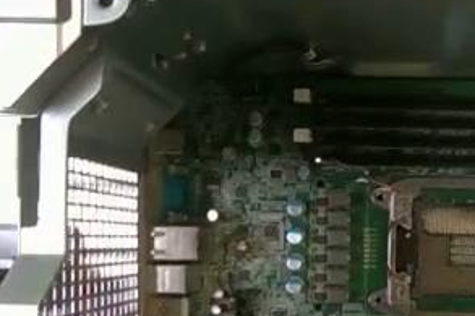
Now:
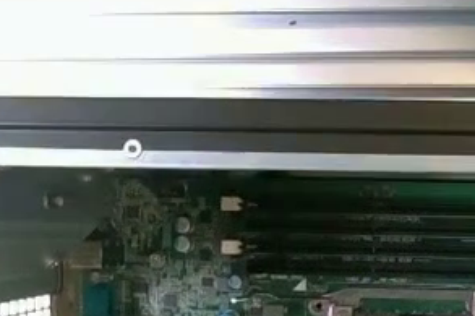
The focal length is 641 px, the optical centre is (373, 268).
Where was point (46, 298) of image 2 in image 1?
[135, 176]
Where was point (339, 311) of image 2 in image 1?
[400, 200]
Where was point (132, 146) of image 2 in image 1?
out of view
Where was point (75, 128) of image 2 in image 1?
out of view
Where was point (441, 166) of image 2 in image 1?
out of view
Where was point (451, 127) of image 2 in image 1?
out of view
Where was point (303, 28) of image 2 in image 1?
out of view
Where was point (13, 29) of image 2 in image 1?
out of view
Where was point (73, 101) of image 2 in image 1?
out of view
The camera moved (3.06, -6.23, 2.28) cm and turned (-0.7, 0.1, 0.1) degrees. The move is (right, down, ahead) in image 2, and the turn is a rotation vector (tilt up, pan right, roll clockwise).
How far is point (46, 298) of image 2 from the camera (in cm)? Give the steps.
In image 1: (135, 176)
Lens distortion: small
With the camera's turn undone = (135, 176) rotated by (0.7, -0.1, -0.1) degrees = (133, 168)
Parallax in y = 168 − 298 = -130 px
Pixels from centre = 168 − 268 = -100 px
Depth = (focal length × move down − pixels from centre × move ahead) / parallax = (641 × (-6.23) − (-100) × 2.28) / (-130) = (-3993.43 − (-228)) / (-130) = -3765.43 / (-130) = 29.0 cm
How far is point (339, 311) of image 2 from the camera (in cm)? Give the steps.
In image 1: (400, 200)
Lens distortion: small
With the camera's turn undone = (400, 200) rotated by (0.7, -0.1, -0.1) degrees = (399, 192)
Parallax in y = 192 − 311 = -119 px
Pixels from centre = 192 − 268 = -76 px
Depth = (focal length × move down − pixels from centre × move ahead) / parallax = (641 × (-6.23) − (-76) × 2.28) / (-119) = (-3993.43 − (-173.28)) / (-119) = -3820.15 / (-119) = 32.1 cm
